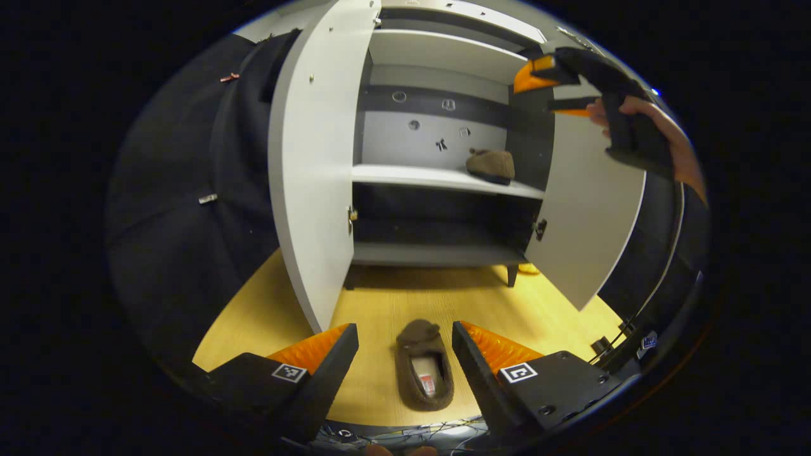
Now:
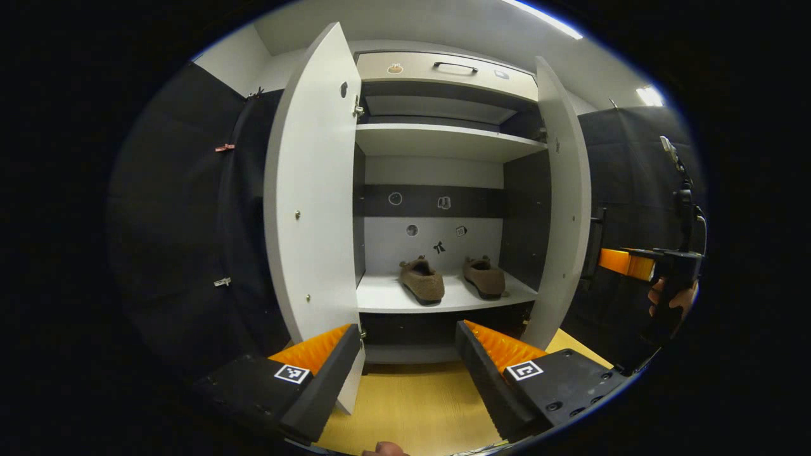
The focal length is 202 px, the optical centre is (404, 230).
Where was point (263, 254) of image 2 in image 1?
[255, 166]
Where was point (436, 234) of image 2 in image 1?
[438, 131]
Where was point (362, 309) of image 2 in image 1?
[356, 178]
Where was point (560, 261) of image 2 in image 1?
[568, 155]
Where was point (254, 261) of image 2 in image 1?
[245, 175]
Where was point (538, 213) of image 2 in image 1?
[543, 118]
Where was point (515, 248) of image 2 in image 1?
[519, 154]
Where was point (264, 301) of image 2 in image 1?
[251, 217]
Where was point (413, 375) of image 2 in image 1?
[405, 284]
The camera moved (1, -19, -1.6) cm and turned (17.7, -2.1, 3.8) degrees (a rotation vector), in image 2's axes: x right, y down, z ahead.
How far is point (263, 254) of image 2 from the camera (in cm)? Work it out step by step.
Same point in image 1: (255, 166)
Lens distortion: too large to triangulate
Depth by eye: about 81.1 cm
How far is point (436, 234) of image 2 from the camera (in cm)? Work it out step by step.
Same point in image 1: (438, 131)
Lens distortion: too large to triangulate
Depth by eye: about 69.2 cm
